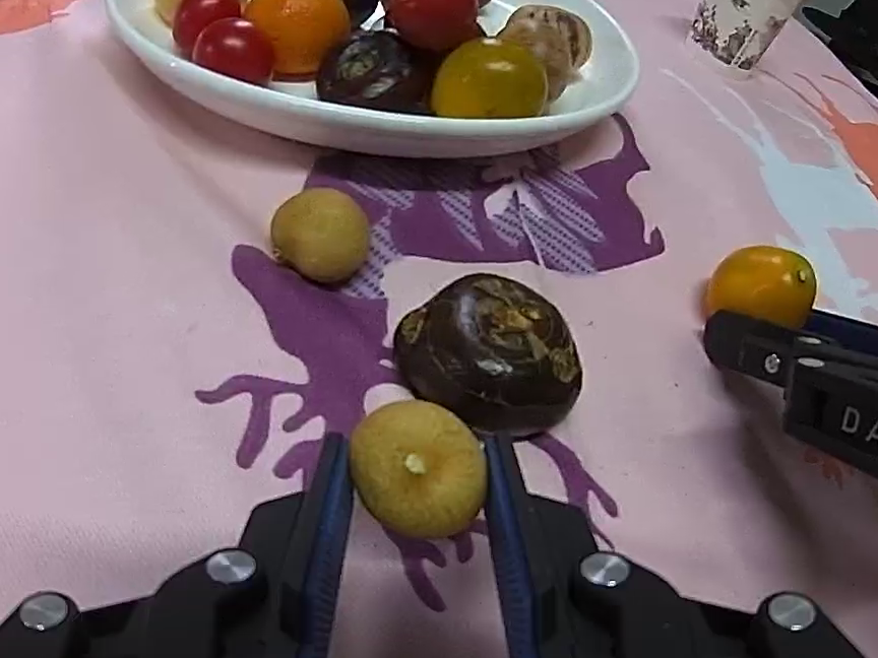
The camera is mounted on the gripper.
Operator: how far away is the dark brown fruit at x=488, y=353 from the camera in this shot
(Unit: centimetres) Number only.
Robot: 14.8
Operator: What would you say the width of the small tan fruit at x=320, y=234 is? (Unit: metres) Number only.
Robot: 0.029
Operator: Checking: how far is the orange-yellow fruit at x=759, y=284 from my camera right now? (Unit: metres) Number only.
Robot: 0.187
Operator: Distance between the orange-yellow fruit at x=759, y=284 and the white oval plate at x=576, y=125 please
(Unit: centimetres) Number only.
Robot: 8.6
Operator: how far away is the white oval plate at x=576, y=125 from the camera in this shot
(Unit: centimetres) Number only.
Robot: 21.5
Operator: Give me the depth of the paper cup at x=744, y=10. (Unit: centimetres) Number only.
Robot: 34.0
